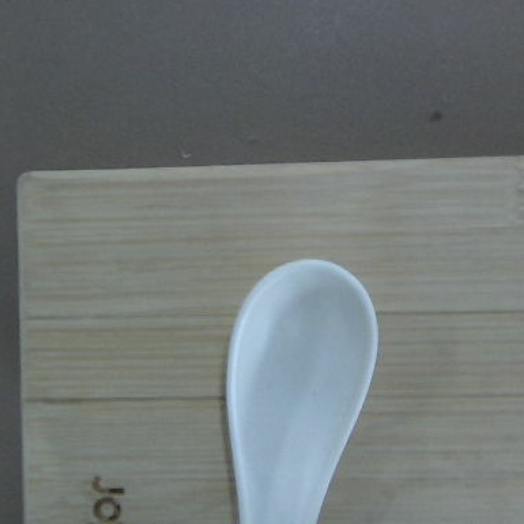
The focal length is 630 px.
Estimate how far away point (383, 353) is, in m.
0.171
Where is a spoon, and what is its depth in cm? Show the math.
Position in the image: (304, 346)
Edge pixels: (226, 391), (366, 391)
Size in the image = 366 - 226 = 140 px
Actual size ≈ 3.8 cm
Depth = focal length * actual size / size in the image = 630 * 3.8 / 140 = 17.1 cm
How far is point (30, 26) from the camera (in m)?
0.194
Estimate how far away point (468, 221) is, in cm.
17.0
